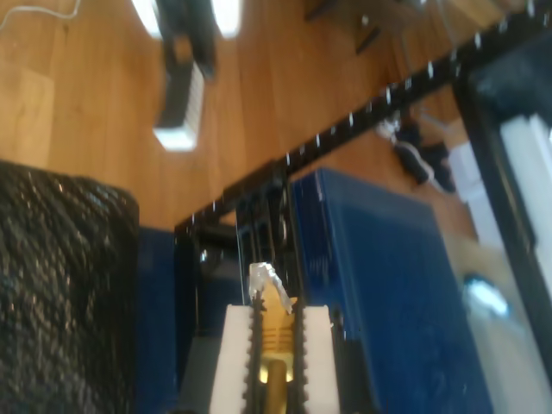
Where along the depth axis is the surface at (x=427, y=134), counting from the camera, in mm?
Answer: The depth is 3340mm.
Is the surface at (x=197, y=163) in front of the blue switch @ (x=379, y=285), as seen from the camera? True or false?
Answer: false
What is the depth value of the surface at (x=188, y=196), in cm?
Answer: Close to 188.4cm.
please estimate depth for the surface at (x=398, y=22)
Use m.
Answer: Maybe 3.193m.
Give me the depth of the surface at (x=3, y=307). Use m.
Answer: It's about 0.475m away.
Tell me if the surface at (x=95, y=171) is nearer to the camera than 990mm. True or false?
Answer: false
